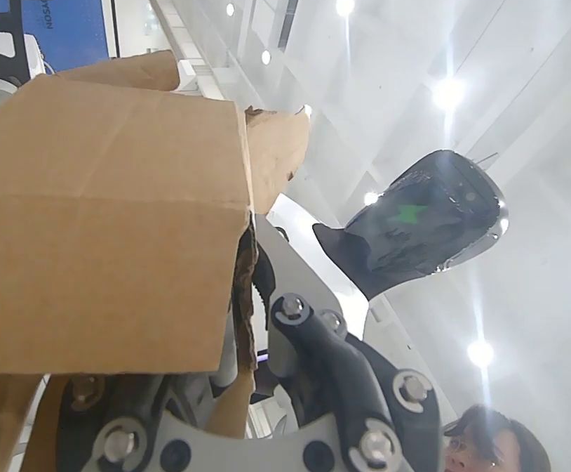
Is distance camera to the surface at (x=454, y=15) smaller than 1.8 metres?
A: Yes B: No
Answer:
B
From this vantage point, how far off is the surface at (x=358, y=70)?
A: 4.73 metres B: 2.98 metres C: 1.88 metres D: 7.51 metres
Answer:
A
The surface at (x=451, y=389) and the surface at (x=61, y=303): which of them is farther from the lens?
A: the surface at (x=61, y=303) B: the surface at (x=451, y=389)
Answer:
B
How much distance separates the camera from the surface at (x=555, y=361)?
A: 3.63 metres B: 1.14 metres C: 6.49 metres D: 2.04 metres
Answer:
A
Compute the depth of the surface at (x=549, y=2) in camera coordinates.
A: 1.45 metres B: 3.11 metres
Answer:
B
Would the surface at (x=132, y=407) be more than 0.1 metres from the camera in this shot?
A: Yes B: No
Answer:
B
